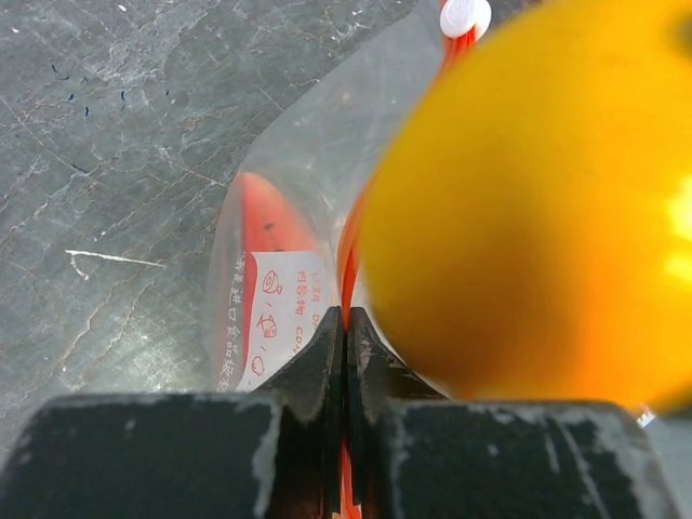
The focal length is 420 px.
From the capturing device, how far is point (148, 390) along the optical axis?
32.5 cm

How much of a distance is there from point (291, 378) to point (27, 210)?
0.311 metres

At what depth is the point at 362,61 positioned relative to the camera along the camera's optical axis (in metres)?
0.373

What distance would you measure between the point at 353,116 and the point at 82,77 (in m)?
0.209

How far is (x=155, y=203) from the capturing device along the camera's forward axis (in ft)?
1.062

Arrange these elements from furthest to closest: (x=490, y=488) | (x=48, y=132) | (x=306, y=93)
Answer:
(x=306, y=93) → (x=48, y=132) → (x=490, y=488)

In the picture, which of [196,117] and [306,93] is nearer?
[196,117]

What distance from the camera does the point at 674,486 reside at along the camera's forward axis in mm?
508

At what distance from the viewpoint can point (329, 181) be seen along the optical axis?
0.356m

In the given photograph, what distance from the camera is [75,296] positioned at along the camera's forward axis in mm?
308

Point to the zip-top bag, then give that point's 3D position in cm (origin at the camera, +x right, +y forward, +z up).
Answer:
(314, 141), at (-3.3, 36.1, 10.0)

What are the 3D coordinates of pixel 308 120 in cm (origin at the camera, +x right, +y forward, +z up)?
(-3.8, 36.0, 11.8)

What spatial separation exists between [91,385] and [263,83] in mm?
271

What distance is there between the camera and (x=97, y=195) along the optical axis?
0.311 meters

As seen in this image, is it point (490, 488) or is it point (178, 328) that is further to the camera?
point (178, 328)

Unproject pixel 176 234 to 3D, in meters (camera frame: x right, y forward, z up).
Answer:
(-0.137, 0.329, 0.019)

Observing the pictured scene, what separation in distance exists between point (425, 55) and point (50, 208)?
1.095ft

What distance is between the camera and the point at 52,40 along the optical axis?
29.9 centimetres
